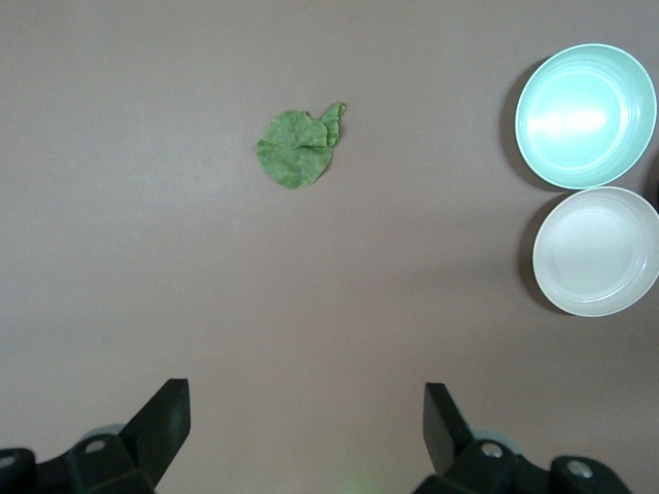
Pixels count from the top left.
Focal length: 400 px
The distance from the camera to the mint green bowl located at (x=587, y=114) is 57.7 centimetres.
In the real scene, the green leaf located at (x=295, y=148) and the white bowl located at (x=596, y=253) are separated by 48.7 centimetres, point to point.
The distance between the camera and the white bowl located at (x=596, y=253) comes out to 60.8 centimetres.
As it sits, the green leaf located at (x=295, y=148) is 2.1 centimetres tall.
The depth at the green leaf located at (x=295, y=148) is 59.1 centimetres.
